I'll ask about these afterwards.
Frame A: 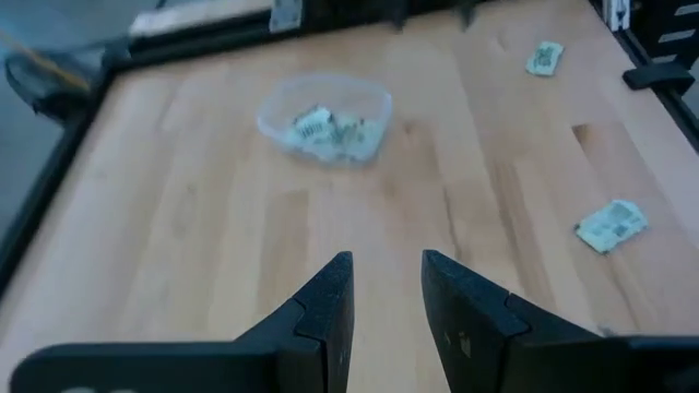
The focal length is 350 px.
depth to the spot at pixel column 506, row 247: 12.3 inches
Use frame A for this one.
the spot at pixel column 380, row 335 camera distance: 11.6 inches
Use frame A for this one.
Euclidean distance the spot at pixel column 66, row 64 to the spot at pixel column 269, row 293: 49.4 inches
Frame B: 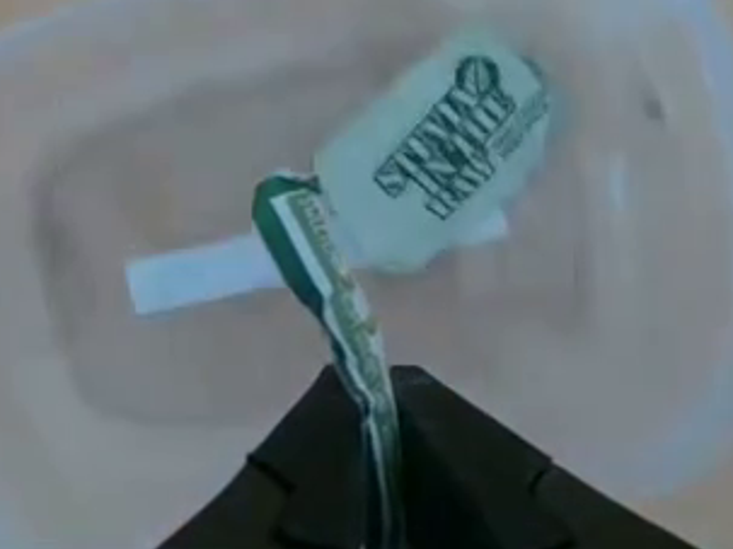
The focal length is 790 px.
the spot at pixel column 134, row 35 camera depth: 6.1 inches
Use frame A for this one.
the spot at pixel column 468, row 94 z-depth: 16.4 inches
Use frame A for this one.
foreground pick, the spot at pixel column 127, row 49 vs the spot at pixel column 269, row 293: the spot at pixel column 269, row 293
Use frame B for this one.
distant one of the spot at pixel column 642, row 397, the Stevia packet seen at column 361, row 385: the spot at pixel column 642, row 397
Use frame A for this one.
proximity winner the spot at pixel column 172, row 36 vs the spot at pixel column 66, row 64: the spot at pixel column 172, row 36
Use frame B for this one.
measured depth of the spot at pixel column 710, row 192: 6.4 inches
